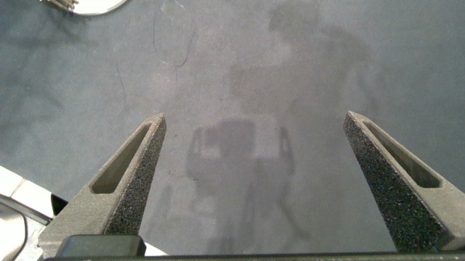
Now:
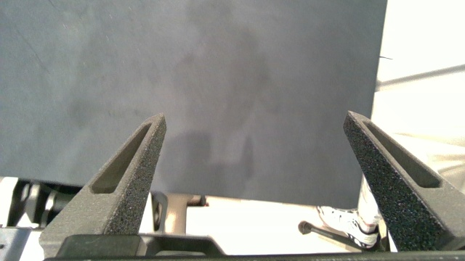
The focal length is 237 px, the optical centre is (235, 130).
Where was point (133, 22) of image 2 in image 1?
[225, 88]
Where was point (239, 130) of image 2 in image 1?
[294, 235]
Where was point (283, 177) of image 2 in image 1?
out of view
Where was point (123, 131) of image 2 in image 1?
[175, 194]
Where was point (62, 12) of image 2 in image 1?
[161, 61]
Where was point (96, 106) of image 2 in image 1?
[159, 161]
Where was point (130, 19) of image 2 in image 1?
[223, 85]
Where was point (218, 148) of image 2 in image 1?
[264, 246]
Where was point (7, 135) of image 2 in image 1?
[75, 162]
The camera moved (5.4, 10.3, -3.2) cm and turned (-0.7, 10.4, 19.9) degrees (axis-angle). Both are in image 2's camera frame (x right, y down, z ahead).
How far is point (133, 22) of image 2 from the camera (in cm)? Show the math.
Same point in image 1: (225, 88)
Lens distortion: small
Corrected for the turn = (225, 88) rotated by (0.7, -10.4, -19.9) degrees = (167, 97)
Disparity in y = 97 − 22 = 75 px
Pixels from centre = 97 − 130 = -33 px
Depth = (focal length × move down − pixels from centre × move ahead) ÷ disparity = (237 × 10.3 − (-33) × (-3.2)) ÷ 75 = (2441.1 − 105.6) ÷ 75 = 2335.5 ÷ 75 = 31.1 cm
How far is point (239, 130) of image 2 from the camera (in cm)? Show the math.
Same point in image 1: (294, 235)
Lens distortion: small
Corrected for the turn = (294, 235) rotated by (0.7, -10.4, -19.9) degrees = (280, 210)
Disparity in y = 210 − 130 = 80 px
Pixels from centre = 210 − 130 = 80 px
Depth = (focal length × move down − pixels from centre × move ahead) ÷ disparity = (237 × 10.3 − 80 × (-3.2)) ÷ 80 = (2441.1 − (-256)) ÷ 80 = 2697.1 ÷ 80 = 33.7 cm
